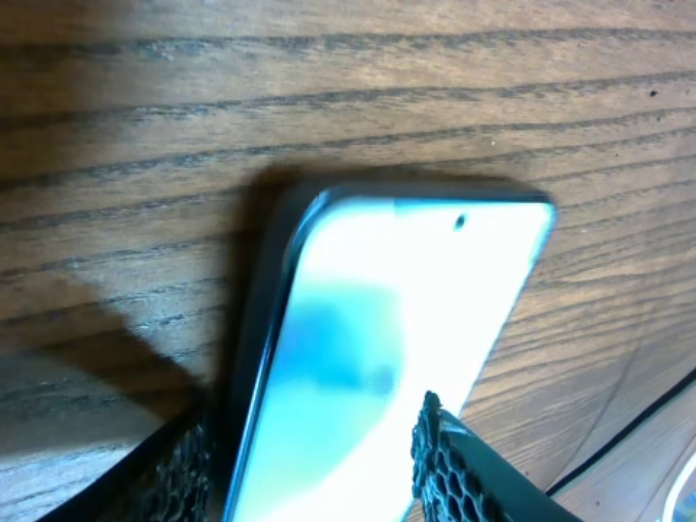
which is nearer, pixel (131, 270) or pixel (524, 254) pixel (131, 270)
If you measured straight from pixel (429, 480) to pixel (282, 22) with a ruler, what would you get? Use mm. approximately 84 millimetres
How far from the camera would you say pixel (313, 97) is? Use mm. approximately 74 millimetres
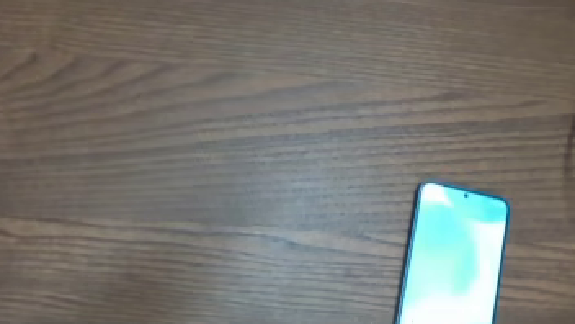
If you measured straight from pixel (291, 126) to pixel (454, 41) with a ruler, what would you get? Use mm. approximately 159 millimetres
How far from the camera would you say pixel (474, 221) is? Use mm. approximately 407 millimetres
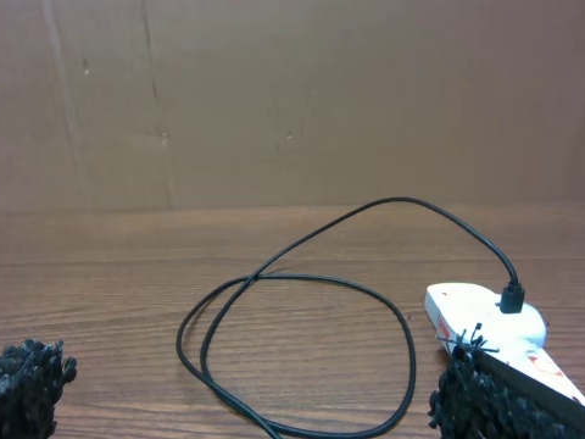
If you measured straight from pixel (154, 288) to pixel (555, 65) with a ruler, what would you get? Use mm. approximately 600 millimetres
How far from the camera would you say pixel (317, 134) is? Use mm. approximately 598 millimetres
